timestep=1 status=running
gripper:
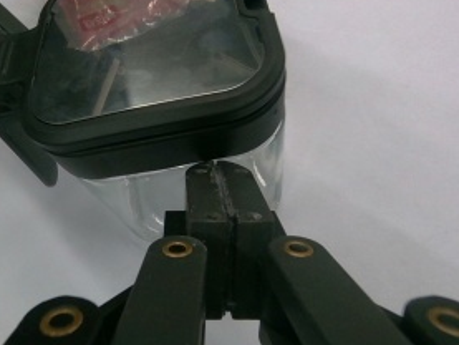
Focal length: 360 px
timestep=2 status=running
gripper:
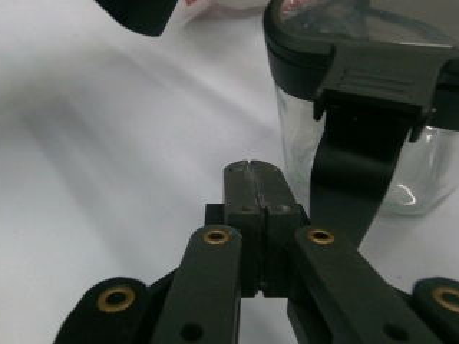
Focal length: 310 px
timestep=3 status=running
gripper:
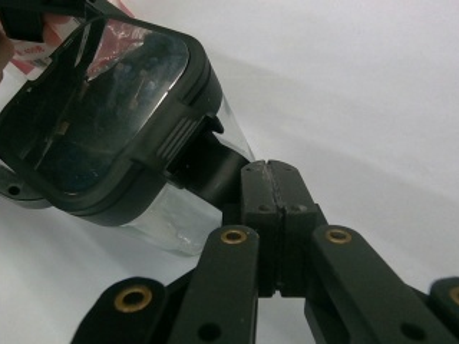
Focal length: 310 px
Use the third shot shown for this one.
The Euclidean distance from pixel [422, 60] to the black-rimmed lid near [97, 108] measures 17.7 centimetres.
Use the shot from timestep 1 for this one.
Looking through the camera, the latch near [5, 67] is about 11.6 centimetres away.
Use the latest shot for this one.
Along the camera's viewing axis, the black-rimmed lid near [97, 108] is 11.2 centimetres out.
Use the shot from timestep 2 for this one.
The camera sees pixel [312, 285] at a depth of 6.0 centimetres.
